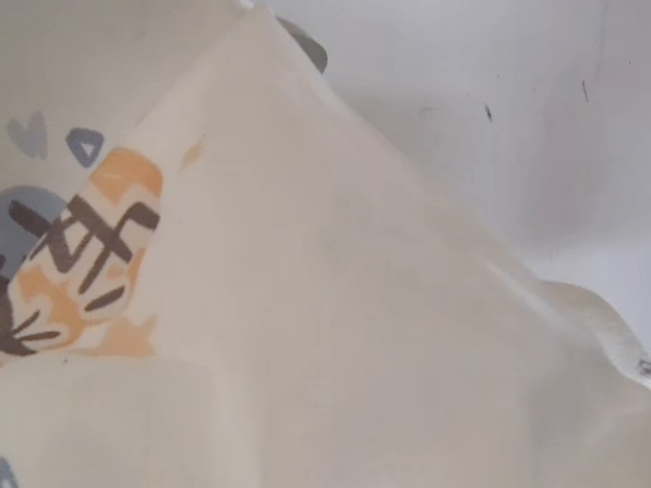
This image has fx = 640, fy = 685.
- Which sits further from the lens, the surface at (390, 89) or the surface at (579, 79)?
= surface at (579, 79)
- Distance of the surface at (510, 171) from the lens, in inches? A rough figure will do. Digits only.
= 17
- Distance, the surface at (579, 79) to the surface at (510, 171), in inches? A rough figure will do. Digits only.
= 4
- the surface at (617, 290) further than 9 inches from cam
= yes
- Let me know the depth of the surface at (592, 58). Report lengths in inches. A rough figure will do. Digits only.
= 19
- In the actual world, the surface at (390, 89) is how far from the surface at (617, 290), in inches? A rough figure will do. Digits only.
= 9
